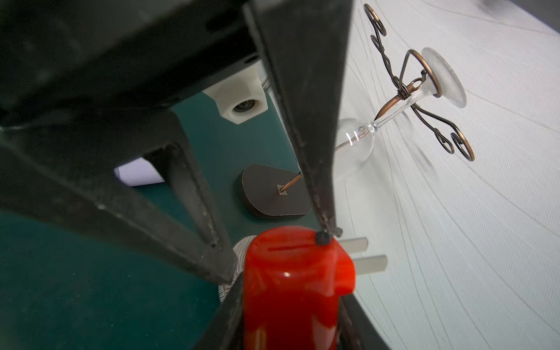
For the log: distance between the red flashlight at (287, 266) and the surface at (79, 294)? 257 millimeters
From the camera, how far is the red flashlight at (287, 266)? 69 millimeters
the depth at the surface at (79, 294)? 196 millimeters
In the actual world, the surface at (398, 219) is how far from the surface at (500, 202)? 163 millimeters
Which would the camera see as farther away: the surface at (398, 219) or the surface at (500, 202)? The surface at (398, 219)
Would you say the surface at (420, 266) sits under 1000 millimeters away from the camera? True or false? True
How far off is the surface at (227, 302) from whoever took this picture? 77 millimeters
how far is the surface at (227, 302) from the surface at (274, 297) in real life 23 millimeters
